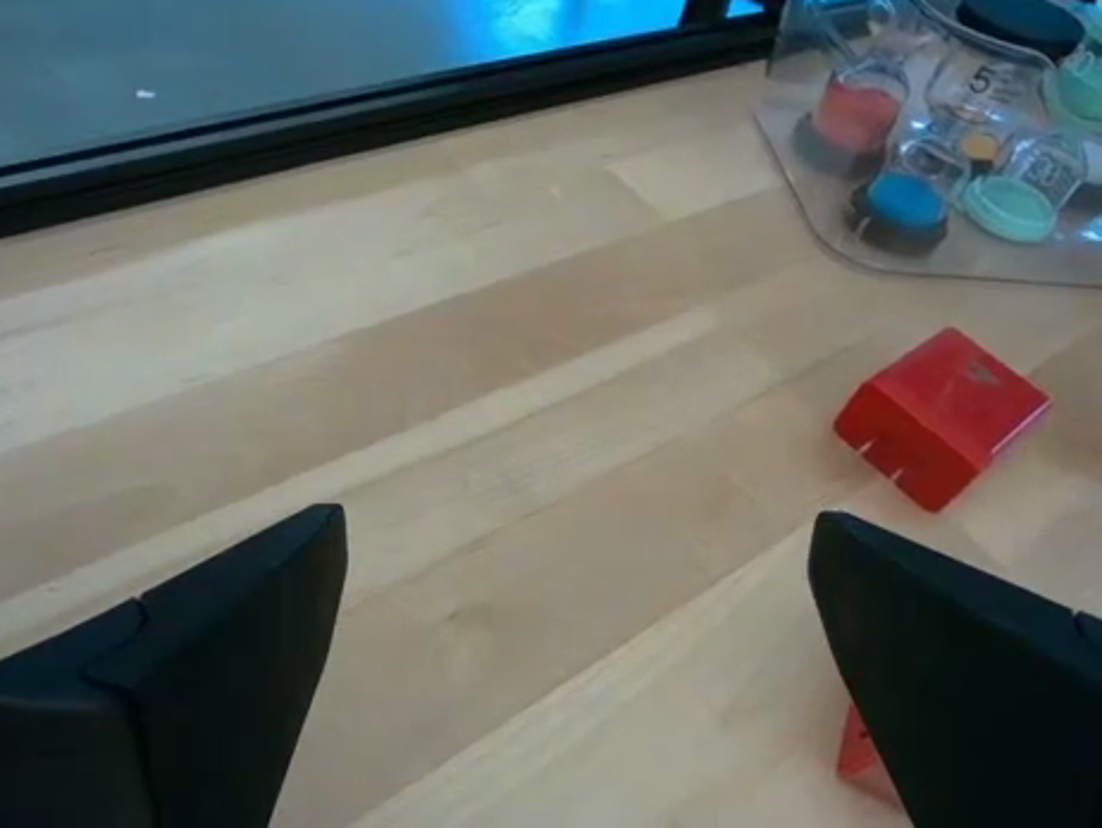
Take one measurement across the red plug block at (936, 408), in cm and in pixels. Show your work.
Physical size ≈ 4.4 cm
Opposite edges: (892, 364), (990, 462)
Size in the image = √((990 − 892)² + (462 − 364)²) = 139 px
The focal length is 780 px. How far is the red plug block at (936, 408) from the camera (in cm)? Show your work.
Distance from the camera = focal length × physical size / size in the image = 780 × 4.4 / 139 = 24.7 cm
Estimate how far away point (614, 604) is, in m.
0.22
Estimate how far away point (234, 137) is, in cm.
31.1
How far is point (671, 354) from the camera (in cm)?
29.2
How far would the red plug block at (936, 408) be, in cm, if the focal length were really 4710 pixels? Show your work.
Distance from the camera = focal length × physical size / size in the image = 4710 × 4.4 / 139 = 149.1 cm
